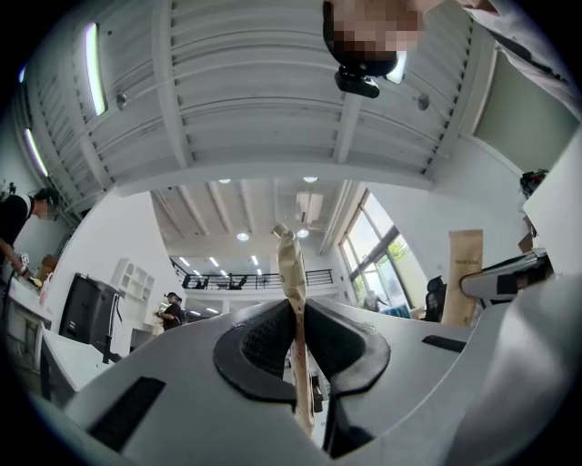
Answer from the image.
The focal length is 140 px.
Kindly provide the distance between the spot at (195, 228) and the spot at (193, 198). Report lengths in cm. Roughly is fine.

187

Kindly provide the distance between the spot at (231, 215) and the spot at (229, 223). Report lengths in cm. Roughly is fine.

55

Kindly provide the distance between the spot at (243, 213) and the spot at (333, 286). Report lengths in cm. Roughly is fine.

544

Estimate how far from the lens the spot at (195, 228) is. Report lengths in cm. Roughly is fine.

638

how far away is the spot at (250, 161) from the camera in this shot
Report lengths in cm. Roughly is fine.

136

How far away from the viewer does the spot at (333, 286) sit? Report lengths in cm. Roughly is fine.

604

